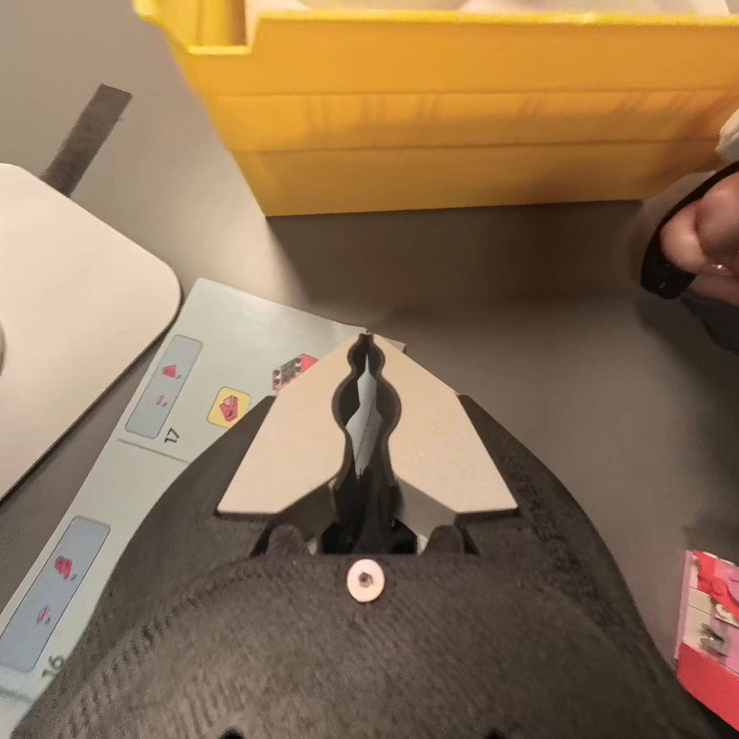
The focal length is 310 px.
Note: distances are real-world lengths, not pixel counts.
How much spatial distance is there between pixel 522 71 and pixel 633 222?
15.3cm

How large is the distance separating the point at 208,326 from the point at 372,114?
5.15 inches

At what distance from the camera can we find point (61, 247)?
0.176m

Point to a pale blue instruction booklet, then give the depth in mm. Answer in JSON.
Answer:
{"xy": [239, 331], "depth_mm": 173}

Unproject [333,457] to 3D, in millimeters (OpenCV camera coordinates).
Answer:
(-9, 22, 76)

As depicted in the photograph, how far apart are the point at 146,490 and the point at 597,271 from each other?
28.6cm

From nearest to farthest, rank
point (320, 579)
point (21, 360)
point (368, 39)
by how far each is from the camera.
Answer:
point (320, 579)
point (368, 39)
point (21, 360)

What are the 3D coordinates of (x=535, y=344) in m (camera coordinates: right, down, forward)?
(0.099, -0.015, 0.184)

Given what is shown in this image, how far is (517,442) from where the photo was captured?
81 mm

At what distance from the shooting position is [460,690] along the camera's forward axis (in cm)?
4.0

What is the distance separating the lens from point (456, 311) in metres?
0.186

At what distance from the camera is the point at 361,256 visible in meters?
0.192

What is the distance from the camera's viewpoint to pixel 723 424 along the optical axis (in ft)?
0.582

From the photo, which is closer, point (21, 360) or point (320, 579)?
point (320, 579)

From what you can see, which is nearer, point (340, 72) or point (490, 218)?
point (340, 72)

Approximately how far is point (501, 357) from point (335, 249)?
119 millimetres

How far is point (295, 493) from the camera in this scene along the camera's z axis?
2.66 inches

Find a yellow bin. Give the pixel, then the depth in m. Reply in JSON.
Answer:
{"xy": [440, 120], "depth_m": 0.139}

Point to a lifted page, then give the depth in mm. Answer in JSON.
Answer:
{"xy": [366, 420], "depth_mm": 164}

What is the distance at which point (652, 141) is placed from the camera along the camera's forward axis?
163 mm
